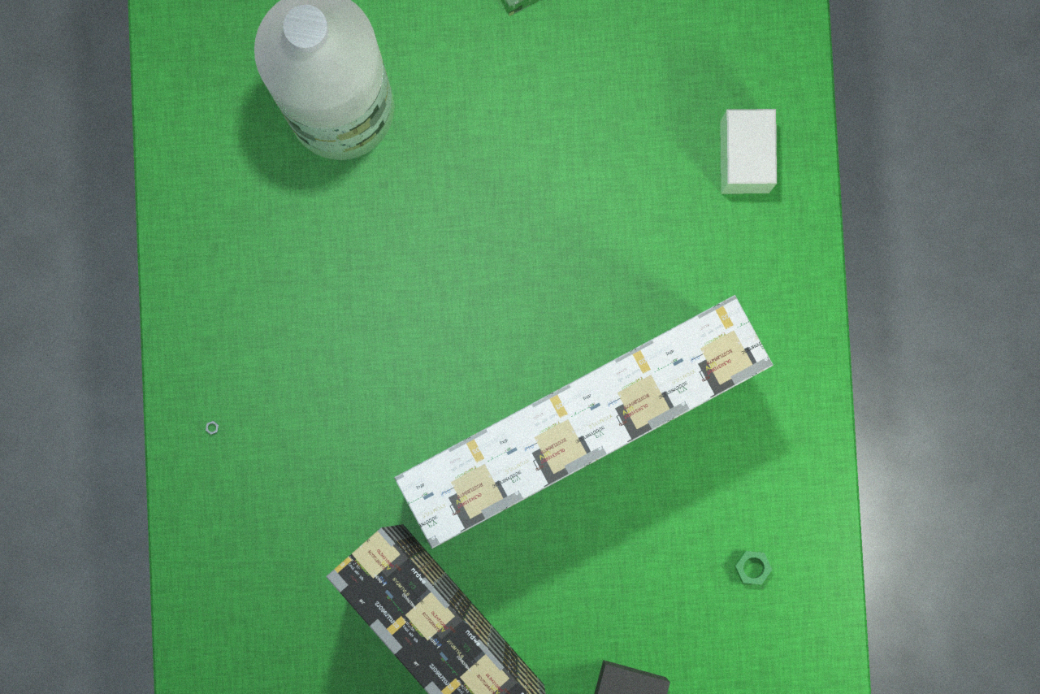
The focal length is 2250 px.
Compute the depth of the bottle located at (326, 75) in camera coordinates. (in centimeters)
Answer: about 158 cm
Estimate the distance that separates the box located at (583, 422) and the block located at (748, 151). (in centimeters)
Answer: about 29 cm
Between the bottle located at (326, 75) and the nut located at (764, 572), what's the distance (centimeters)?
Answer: about 55 cm
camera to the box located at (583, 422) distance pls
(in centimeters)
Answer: about 163 cm
